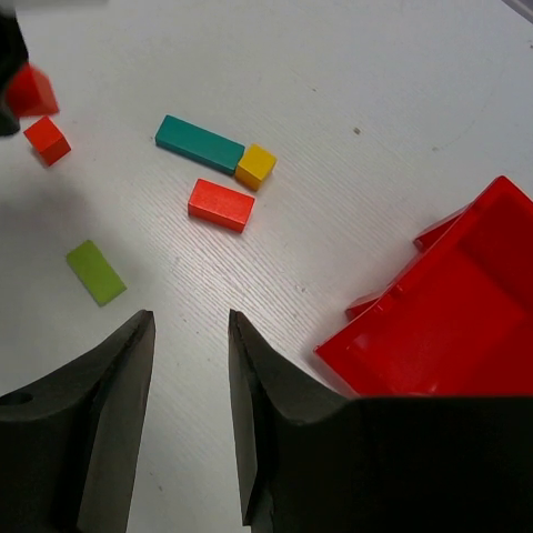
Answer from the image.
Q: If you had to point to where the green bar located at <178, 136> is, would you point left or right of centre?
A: left
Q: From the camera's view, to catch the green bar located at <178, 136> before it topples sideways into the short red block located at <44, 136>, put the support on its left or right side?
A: left
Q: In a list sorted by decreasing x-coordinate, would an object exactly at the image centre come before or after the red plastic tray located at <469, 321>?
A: after
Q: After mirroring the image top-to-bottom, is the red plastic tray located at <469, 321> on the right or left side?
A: right
